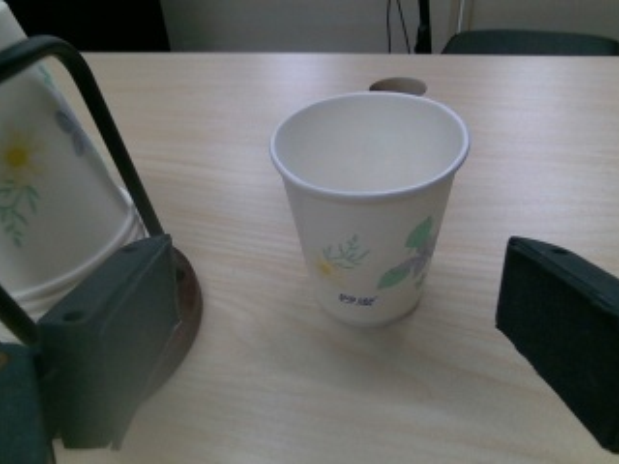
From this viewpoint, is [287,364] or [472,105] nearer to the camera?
[287,364]

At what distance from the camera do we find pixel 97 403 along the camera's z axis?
0.064 m

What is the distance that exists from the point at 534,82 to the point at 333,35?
125.2 centimetres

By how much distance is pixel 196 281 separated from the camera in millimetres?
209

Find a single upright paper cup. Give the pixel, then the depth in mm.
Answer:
(370,203), 134 mm

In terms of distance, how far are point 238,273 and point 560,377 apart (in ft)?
0.536

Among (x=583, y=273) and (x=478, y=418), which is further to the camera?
(x=478, y=418)

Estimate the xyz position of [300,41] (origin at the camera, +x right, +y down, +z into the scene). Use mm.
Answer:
(-33, -691, 1520)

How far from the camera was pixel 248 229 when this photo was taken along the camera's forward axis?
0.808 feet

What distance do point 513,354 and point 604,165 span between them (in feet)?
0.530

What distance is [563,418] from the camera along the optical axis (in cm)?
15.1

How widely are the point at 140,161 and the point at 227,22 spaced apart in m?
1.446

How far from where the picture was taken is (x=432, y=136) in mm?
173

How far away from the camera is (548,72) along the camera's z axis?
36.7 centimetres

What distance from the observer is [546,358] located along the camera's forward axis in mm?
83

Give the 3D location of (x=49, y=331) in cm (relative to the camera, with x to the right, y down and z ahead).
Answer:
(-3.8, 1.5, 6.1)

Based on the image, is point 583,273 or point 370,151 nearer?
point 583,273

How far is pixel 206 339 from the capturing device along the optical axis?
0.625ft
